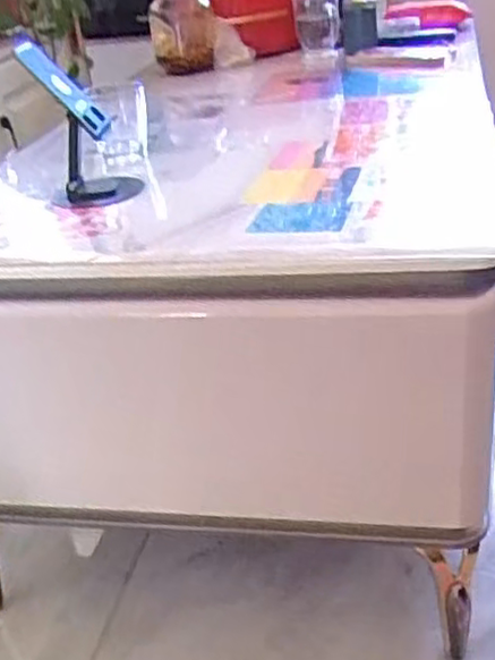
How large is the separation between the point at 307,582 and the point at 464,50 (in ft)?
2.857

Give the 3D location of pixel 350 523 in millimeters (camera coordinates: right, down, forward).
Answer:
(100, 188, 748)

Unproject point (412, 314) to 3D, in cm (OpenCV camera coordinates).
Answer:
(13.3, -1.2, 62.6)

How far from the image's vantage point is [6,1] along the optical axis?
172.0 cm

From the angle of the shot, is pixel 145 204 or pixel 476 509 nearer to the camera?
pixel 476 509

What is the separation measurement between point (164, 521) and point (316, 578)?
0.239 metres

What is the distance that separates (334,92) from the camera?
1.108m

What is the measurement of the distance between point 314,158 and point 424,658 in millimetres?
545

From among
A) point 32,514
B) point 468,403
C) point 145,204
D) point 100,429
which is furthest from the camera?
point 145,204

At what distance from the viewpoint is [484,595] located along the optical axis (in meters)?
0.871

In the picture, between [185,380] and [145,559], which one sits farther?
[145,559]

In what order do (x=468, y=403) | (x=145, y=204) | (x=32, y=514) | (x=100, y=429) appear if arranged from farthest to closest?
(x=145, y=204)
(x=32, y=514)
(x=100, y=429)
(x=468, y=403)

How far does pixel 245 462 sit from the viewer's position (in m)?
0.749

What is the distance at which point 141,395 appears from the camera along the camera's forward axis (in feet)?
2.405

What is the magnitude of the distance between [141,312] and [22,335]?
0.121 m

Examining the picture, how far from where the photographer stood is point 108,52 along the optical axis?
193.3 centimetres

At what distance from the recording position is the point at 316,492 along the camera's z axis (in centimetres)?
74.5

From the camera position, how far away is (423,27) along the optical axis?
4.598 ft

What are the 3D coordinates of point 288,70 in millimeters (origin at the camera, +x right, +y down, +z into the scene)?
(64, -402, 1249)

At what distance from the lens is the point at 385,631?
857 millimetres

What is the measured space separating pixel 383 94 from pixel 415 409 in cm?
56.1

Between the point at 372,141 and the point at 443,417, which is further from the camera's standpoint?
the point at 372,141

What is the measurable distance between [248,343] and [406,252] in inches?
6.18
